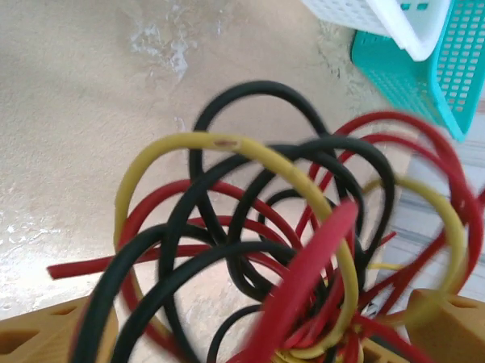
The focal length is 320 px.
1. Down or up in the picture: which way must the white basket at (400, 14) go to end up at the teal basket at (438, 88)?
down
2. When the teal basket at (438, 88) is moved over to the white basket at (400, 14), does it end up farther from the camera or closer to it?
closer
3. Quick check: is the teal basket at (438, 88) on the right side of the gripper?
yep
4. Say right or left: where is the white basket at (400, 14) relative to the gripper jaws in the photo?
right
